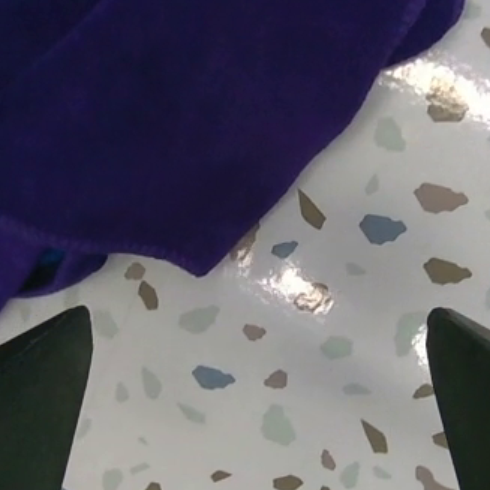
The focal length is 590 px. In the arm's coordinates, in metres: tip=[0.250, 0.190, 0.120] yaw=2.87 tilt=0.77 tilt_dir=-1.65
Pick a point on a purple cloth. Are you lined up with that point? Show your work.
Purple cloth: at (137, 114)
Spot straight below the gripper: (306, 262)
Offset right in the picture ≈ -0.064 m
Offset up in the picture ≈ 0.061 m
Picture right, in the arm's axes = (cos(yaw), sin(yaw)) = (cos(2.87), sin(2.87)) = (-0.963, 0.268)
Picture up, in the arm's axes = (-sin(yaw), cos(yaw)) = (-0.268, -0.963)
Move = offset right · picture right + offset up · picture up = -0.064 · (-0.963, 0.268) + 0.061 · (-0.268, -0.963) = (0.045, -0.076) m
Target = tip + move = (0.250, 0.190) + (0.045, -0.076) = (0.295, 0.114) m
Length of the move = √(0.045² + (-0.076)²) = 0.088 m
Lined up (within 0.02 m)? 0.088 ≥ 0.02, so no
